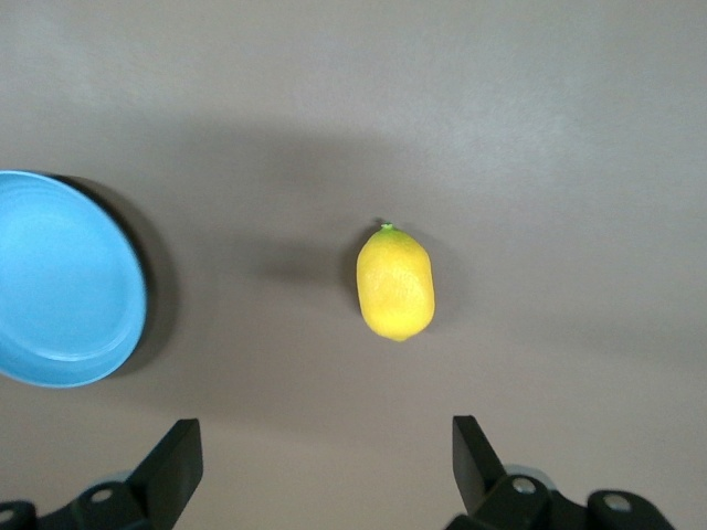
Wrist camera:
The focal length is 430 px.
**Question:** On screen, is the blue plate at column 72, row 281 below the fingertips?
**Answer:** No.

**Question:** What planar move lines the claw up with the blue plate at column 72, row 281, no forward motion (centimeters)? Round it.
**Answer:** Left by 24cm / up by 2cm.

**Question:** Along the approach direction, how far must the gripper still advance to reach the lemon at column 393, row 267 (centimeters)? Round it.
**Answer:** 15cm.

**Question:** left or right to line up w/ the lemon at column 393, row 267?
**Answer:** Right.

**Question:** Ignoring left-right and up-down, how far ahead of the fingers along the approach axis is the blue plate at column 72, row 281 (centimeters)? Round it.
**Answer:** 22cm.

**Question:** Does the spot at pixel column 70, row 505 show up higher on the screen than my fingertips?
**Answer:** No.

